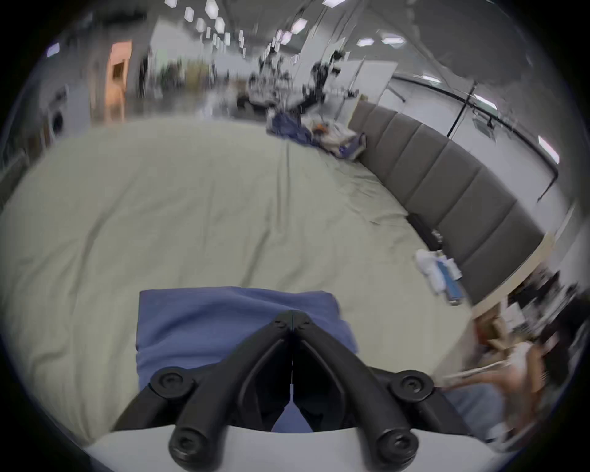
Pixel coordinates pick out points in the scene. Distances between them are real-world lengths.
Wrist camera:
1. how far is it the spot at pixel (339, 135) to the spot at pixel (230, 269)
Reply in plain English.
The distance is about 82.6 cm.
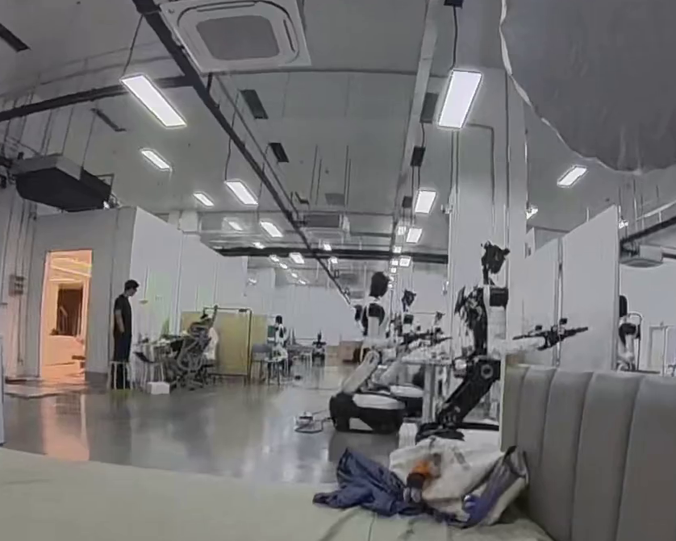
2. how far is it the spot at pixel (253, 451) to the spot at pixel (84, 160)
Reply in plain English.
The distance is about 603.7 cm.
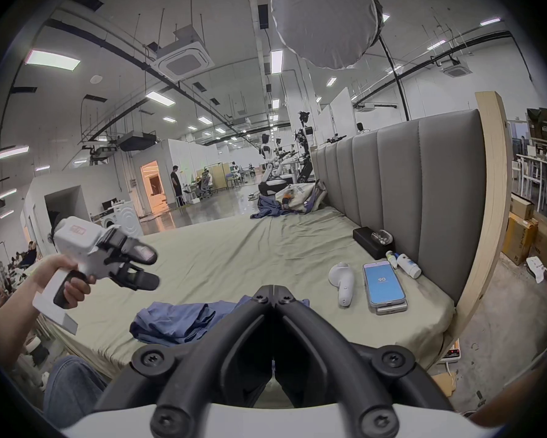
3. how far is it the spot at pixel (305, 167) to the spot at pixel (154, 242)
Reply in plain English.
The distance is about 237.1 cm.
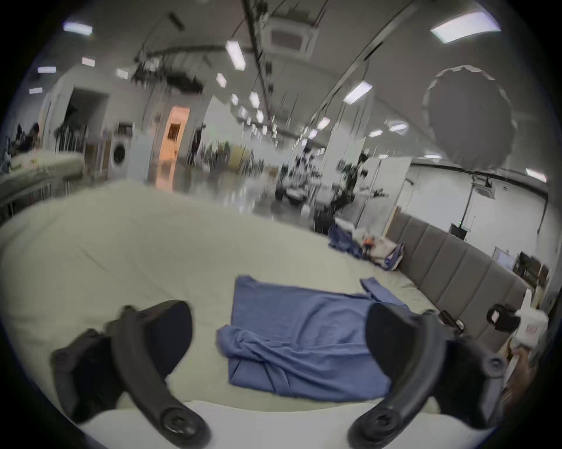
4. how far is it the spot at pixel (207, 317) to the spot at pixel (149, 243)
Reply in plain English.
The distance is about 31.0 cm.
